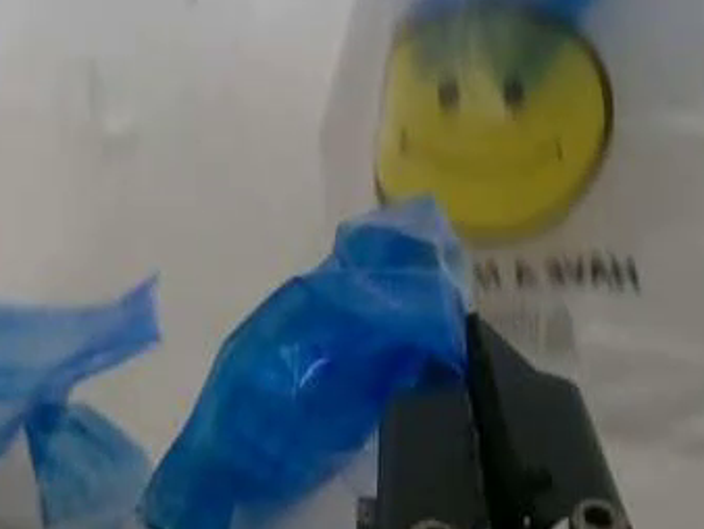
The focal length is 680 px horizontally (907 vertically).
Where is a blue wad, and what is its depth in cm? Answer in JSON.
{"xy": [303, 384], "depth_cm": 12.7}
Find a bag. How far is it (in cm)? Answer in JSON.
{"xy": [552, 67], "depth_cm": 39.5}
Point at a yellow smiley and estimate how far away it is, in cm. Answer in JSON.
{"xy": [496, 92], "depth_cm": 40.3}
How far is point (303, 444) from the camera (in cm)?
13.0
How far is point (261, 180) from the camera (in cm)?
53.0
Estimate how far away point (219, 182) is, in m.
0.546
